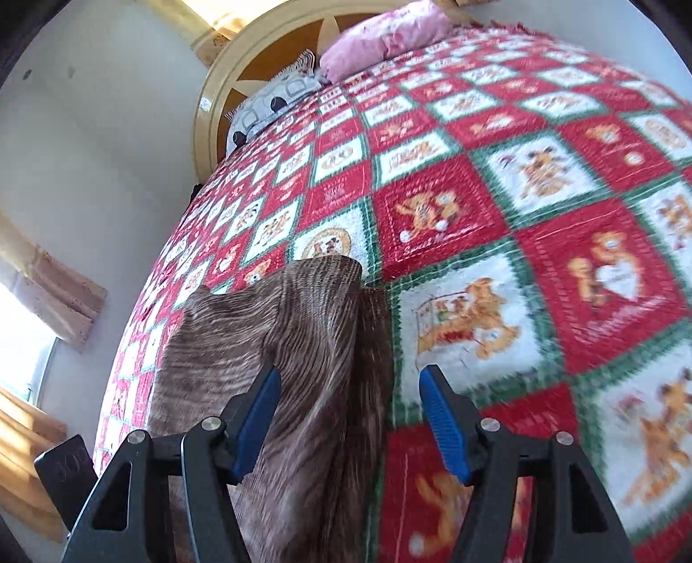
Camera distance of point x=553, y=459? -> around 1.9 inches
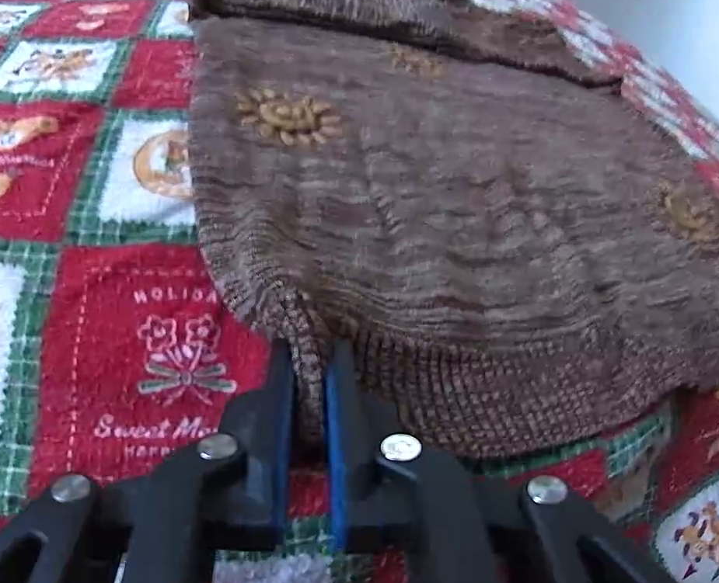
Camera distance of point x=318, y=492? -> around 4.9 inches
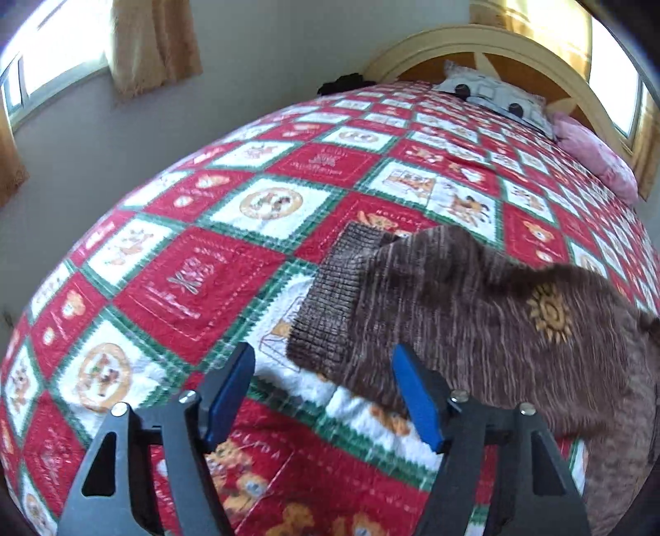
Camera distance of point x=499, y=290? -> around 5.4 inches
